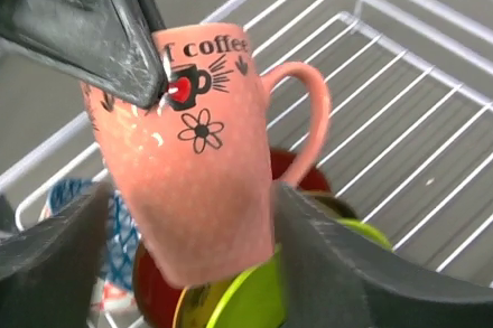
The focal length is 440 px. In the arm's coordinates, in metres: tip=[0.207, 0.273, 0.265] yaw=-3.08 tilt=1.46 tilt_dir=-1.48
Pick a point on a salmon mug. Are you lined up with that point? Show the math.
Salmon mug: pixel (188, 158)
Where the gripper would land if lowered vertically: (192, 192)
Error right in the picture ~ 0.000 m
Error up in the picture ~ 0.009 m
Picture right, in the arm's axes = (cos(yaw), sin(yaw)) = (cos(-3.08), sin(-3.08)) = (-0.998, -0.062)
Picture up, in the arm's axes = (-sin(yaw), cos(yaw)) = (0.062, -0.998)
Move = error right * picture right + error up * picture up = 0.000 * (-0.998, -0.062) + 0.009 * (0.062, -0.998) = (0.001, -0.009) m
Goal = tip + move = (0.207, 0.273) + (0.001, -0.009) = (0.208, 0.264) m
Distance to move = sqrt(0.001**2 + (-0.009)**2) = 0.009 m
Lined up (within 0.02 m)? 0.009 < 0.02, so yes
